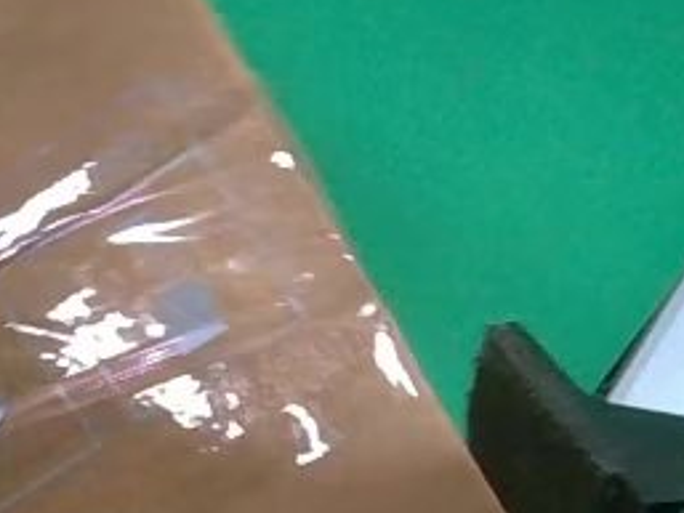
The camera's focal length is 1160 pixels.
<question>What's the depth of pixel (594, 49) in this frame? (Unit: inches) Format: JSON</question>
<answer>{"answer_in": 16.5}</answer>
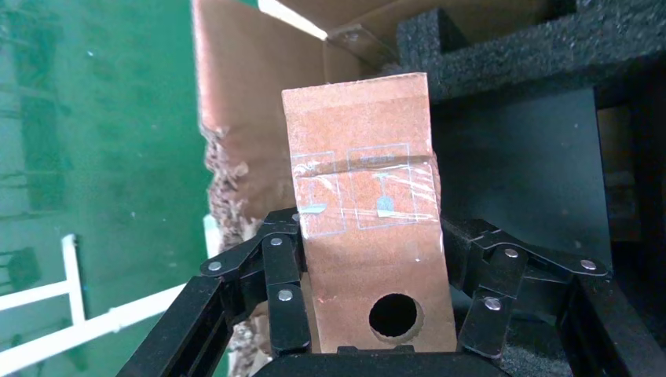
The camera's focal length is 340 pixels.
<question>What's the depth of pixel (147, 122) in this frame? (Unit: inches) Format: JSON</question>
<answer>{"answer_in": 19.8}</answer>
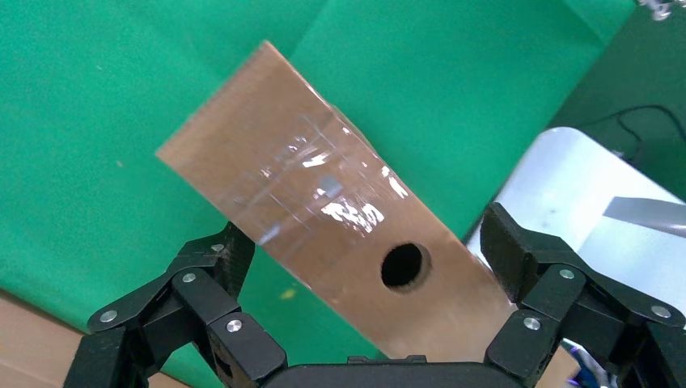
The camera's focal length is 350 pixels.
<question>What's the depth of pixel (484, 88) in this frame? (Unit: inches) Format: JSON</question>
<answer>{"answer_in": 15.2}</answer>
